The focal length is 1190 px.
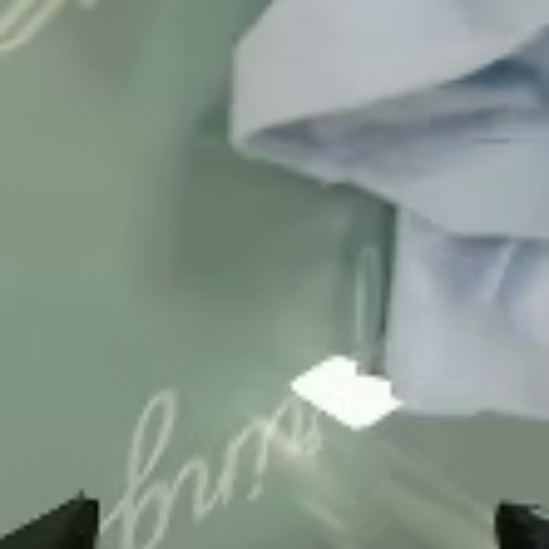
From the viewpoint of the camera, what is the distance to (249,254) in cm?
28.8

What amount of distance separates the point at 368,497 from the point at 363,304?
5.5cm

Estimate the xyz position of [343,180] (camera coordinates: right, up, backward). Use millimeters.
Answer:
(17, 23, -291)

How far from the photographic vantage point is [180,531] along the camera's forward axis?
0.960 feet

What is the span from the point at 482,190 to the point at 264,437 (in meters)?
0.083

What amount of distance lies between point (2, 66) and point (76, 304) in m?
0.054

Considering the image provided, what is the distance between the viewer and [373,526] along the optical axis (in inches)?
12.74

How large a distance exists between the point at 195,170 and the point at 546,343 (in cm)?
11.6

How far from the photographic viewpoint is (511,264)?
1.035 feet

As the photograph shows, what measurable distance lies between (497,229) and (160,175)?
8.8 centimetres

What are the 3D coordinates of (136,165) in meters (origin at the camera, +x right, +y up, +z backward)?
(-0.031, 0.024, -0.269)

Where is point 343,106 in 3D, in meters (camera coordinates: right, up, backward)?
(0.016, 0.038, -0.275)

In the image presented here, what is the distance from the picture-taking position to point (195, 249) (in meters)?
0.280

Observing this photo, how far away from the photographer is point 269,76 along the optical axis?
0.897 ft

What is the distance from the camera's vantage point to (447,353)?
319 mm

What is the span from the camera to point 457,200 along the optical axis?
299 millimetres

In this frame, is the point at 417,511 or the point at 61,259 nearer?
the point at 61,259

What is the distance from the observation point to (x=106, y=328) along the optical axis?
0.273 m

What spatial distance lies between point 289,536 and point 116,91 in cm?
12.4

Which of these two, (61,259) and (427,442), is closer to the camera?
(61,259)
